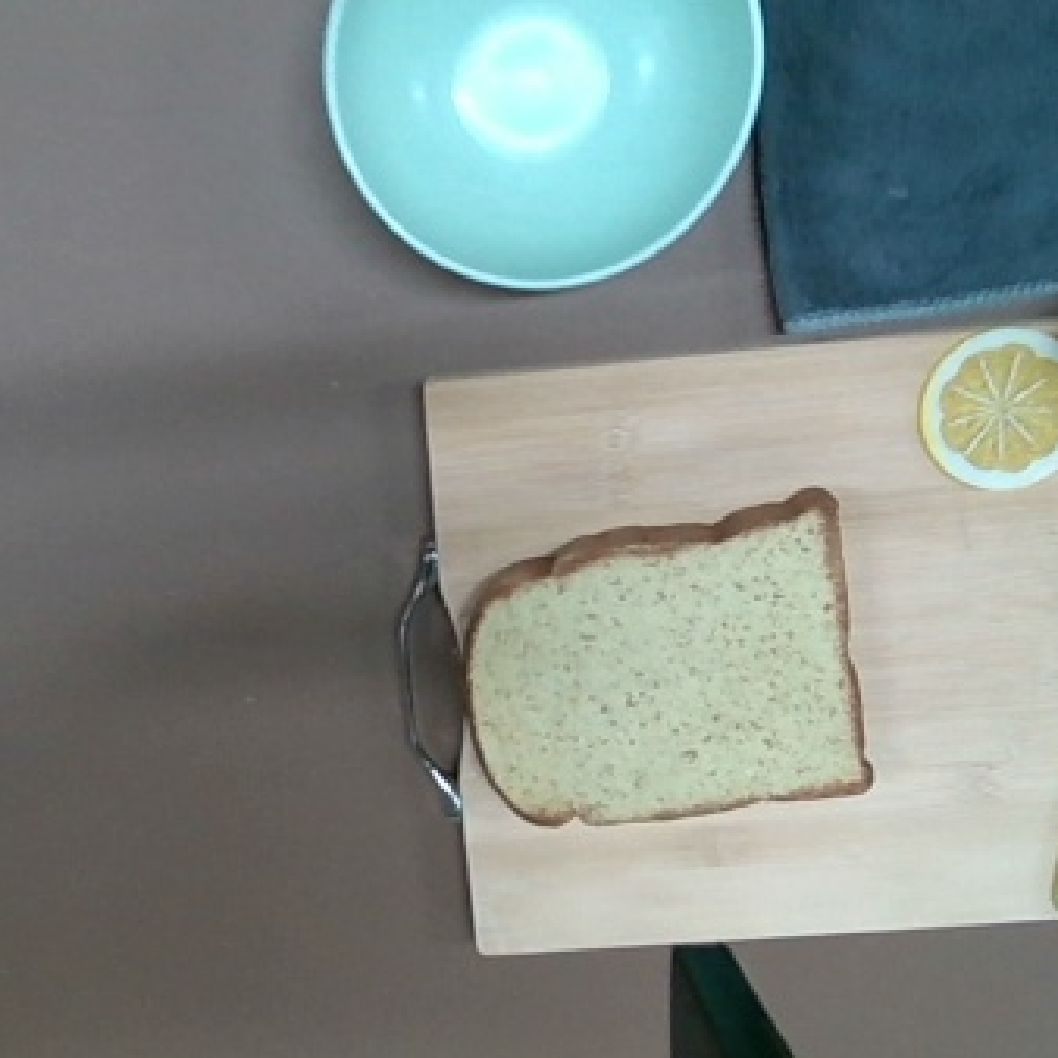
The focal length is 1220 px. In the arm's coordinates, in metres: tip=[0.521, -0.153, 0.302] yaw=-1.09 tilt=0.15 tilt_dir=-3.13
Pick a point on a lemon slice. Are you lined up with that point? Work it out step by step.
Lemon slice: pixel (1003, 417)
Spot straight below the gripper: (412, 483)
Gap right in the picture ≈ 0.210 m
Gap up in the picture ≈ 0.027 m
Picture right, in the arm's axes = (cos(yaw), sin(yaw)) = (cos(-1.09), sin(-1.09)) = (0.462, -0.887)
Picture up, in the arm's axes = (-sin(yaw), cos(yaw)) = (0.887, 0.462)
Move = gap right × picture right + gap up × picture up = 0.210 × (0.462, -0.887) + 0.027 × (0.887, 0.462) = (0.121, -0.174) m
Goal = tip + move = (0.521, -0.153) + (0.121, -0.174) = (0.642, -0.327) m
Distance to move = √(0.121² + (-0.174)²) = 0.212 m
Lined up (within 0.02 m)? 0.212 ≥ 0.02, so no
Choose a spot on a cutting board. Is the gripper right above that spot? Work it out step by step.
Cutting board: pixel (975, 590)
Spot straight below the gripper: (412, 483)
Gap right in the picture ≈ 0.209 m
Gap up in the picture ≈ -0.038 m
Picture right, in the arm's axes = (cos(yaw), sin(yaw)) = (cos(-1.09), sin(-1.09)) = (0.462, -0.887)
Picture up, in the arm's axes = (-sin(yaw), cos(yaw)) = (0.887, 0.462)
Move = gap right × picture right + gap up × picture up = 0.209 × (0.462, -0.887) + (-0.038) × (0.887, 0.462) = (0.063, -0.203) m
Goal = tip + move = (0.521, -0.153) + (0.063, -0.203) = (0.584, -0.356) m
Distance to move = √(0.063² + (-0.203)²) = 0.213 m
Lined up (within 0.02 m)? 0.213 ≥ 0.02, so no
